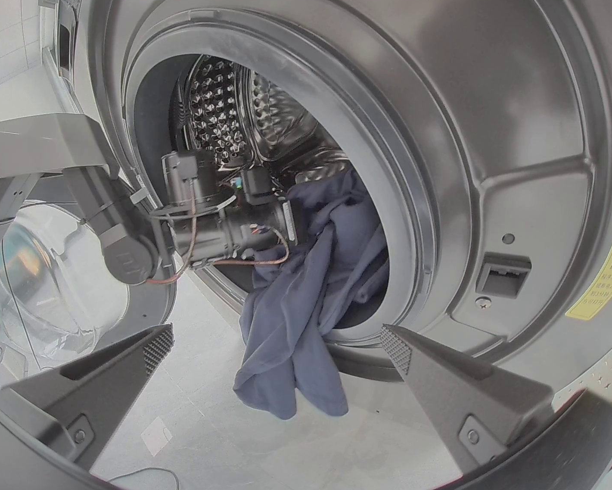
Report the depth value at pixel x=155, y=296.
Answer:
about 33.8 cm
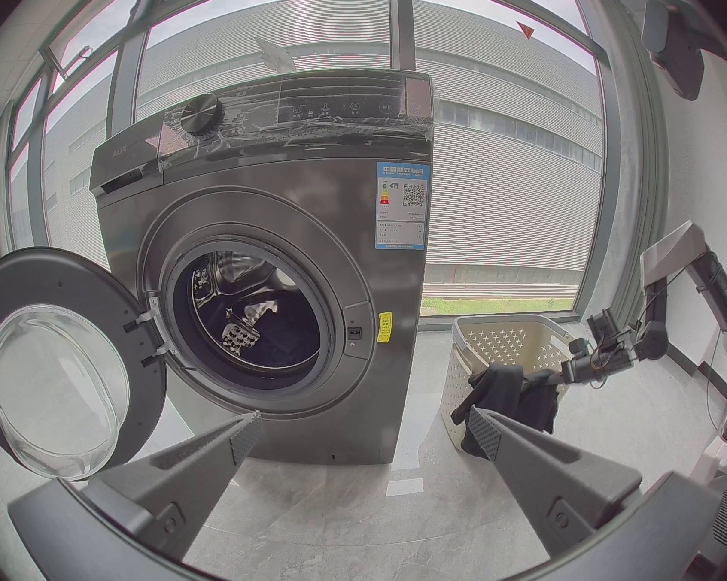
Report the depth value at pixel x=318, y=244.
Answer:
about 29.2 cm
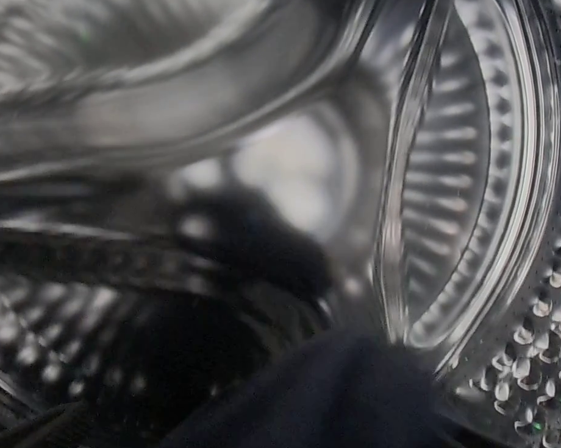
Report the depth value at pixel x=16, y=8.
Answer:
about 10.0 cm
